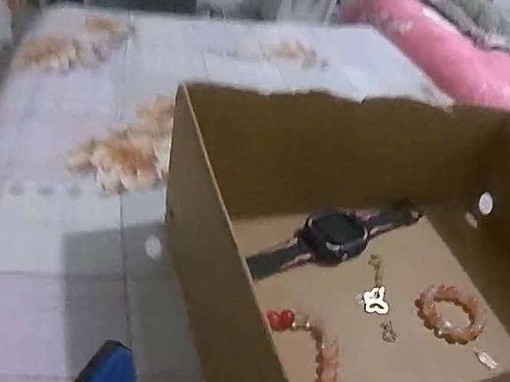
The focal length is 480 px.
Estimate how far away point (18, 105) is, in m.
0.390
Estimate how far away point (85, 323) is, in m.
0.260
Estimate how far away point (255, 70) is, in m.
0.587
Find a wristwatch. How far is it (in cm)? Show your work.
Location: (330, 237)
Endpoints: (325, 211), (342, 262)
Size in the image = sqrt((342 - 325)^2 + (262 - 211)^2) = 54 px
Real size: about 4.4 cm
Depth = focal length * real size / size in the image = 480 * 4.4 / 54 = 39.1 cm
